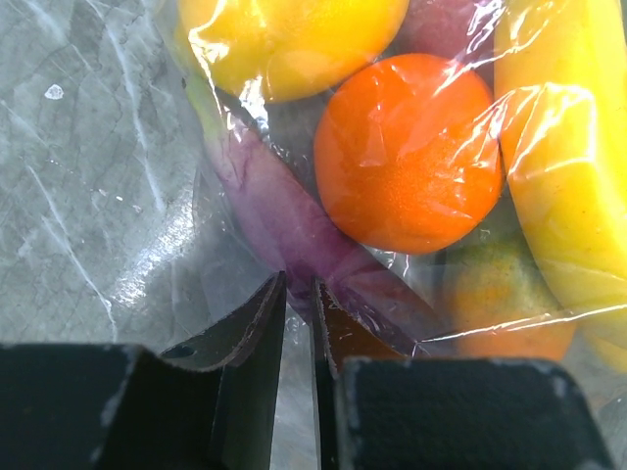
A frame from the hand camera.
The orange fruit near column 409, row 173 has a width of 2.5 inches.
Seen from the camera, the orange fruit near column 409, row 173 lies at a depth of 5.1 inches.
